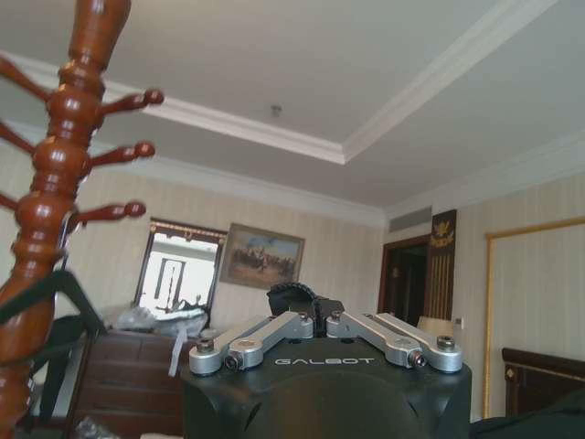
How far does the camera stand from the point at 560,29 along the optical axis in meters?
1.47

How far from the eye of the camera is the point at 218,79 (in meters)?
2.35

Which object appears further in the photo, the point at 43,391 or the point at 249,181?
the point at 249,181

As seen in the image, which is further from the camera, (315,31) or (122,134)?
(122,134)

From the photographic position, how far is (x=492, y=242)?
2662 mm

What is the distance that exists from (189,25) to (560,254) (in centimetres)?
249.9

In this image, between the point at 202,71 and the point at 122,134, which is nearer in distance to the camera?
the point at 202,71

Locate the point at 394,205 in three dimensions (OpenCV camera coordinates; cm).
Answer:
(111.1, -21.2, 401.6)

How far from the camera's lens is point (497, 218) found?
266.5 centimetres

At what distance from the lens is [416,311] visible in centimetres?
373.7

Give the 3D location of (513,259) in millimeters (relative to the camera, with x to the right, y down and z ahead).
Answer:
(1500, 240, 2457)

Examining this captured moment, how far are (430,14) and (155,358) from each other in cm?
295.1

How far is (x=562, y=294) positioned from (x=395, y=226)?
6.625ft

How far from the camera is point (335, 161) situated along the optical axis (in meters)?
3.08

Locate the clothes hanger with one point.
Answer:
(55, 192)

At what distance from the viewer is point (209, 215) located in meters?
3.68

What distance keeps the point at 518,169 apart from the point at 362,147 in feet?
3.66

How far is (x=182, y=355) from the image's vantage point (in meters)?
2.91
